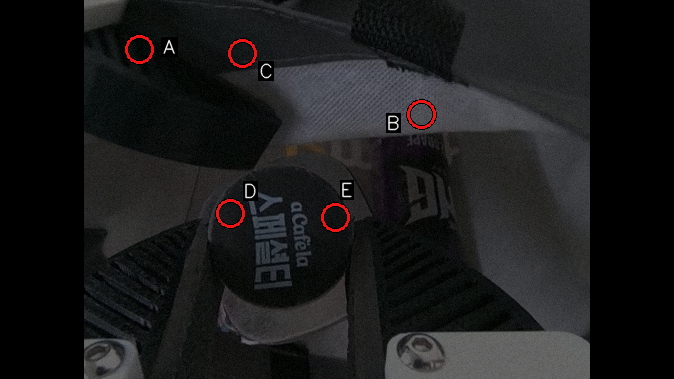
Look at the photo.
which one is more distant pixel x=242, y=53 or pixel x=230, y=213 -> It's pixel x=242, y=53.
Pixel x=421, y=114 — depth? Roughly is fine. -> I'd say 15cm.
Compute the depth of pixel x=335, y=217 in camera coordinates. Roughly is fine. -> 11cm.
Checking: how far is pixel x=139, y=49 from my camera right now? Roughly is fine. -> About 12cm.
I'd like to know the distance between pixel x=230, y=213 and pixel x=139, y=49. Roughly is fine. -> They're about 6cm apart.
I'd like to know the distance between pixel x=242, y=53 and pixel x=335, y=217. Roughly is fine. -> ~7cm
